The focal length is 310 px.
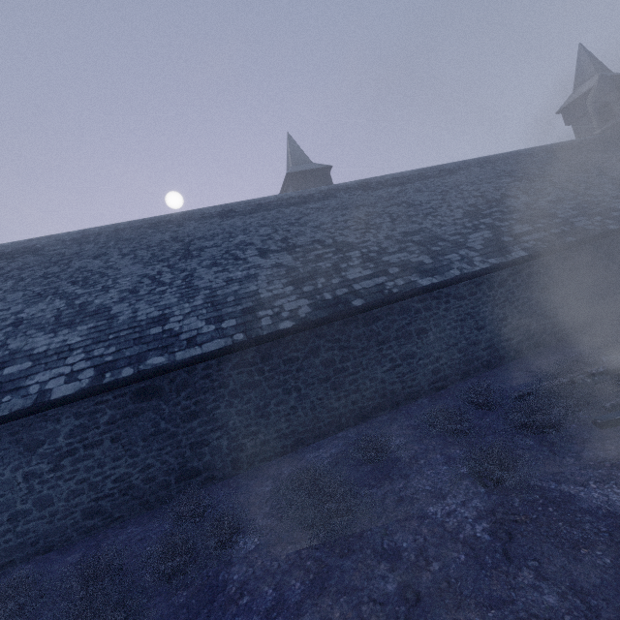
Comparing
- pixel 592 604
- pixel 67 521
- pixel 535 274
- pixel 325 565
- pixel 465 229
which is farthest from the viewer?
pixel 465 229

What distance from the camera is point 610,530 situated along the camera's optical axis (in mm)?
3158

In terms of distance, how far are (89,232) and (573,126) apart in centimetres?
4099

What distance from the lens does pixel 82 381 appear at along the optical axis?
21.6ft

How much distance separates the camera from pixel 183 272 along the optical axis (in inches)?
384

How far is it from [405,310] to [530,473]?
191 inches

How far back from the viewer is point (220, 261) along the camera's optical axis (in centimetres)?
1027

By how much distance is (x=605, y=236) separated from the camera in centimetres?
1051

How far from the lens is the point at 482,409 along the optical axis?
6.69 m

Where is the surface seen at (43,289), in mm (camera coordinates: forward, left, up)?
(9352, 8051, 628)

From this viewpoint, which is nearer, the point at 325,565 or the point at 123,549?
the point at 325,565

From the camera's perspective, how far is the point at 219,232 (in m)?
12.2

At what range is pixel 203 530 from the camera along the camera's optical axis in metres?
4.93

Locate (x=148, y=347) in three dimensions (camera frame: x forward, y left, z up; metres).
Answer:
(7.30, 3.80, -0.88)

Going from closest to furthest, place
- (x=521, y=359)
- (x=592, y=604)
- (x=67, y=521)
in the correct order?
(x=592, y=604) → (x=67, y=521) → (x=521, y=359)

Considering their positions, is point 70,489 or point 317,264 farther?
point 317,264

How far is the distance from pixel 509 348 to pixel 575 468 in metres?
5.75

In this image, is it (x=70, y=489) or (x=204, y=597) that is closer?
(x=204, y=597)

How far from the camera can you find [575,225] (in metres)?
11.0

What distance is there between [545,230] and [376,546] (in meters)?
11.7

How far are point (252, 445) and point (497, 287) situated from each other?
27.3 feet

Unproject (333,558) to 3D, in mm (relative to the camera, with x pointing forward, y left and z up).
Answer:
(3867, -296, -3100)

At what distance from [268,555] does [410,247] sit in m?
9.14
